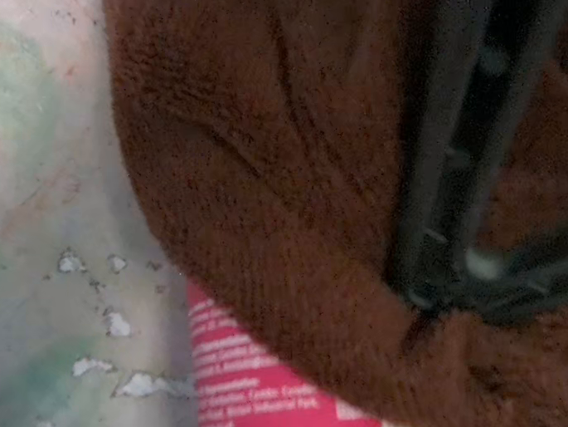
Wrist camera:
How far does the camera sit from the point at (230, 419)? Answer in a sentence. Looking through the camera, the point at (230, 419) is about 8.2cm away.
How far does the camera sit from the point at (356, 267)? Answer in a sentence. Looking through the camera, the point at (356, 267) is about 8.6cm away.
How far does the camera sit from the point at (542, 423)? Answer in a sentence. Looking through the camera, the point at (542, 423) is about 9.8cm away.
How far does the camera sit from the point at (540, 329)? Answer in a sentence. Looking through the camera, the point at (540, 329) is about 9.7cm away.
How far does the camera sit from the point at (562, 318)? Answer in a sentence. Looking through the camera, the point at (562, 318) is about 9.7cm away.
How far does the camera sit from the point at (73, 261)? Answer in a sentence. Looking through the camera, the point at (73, 261) is about 11.5cm away.
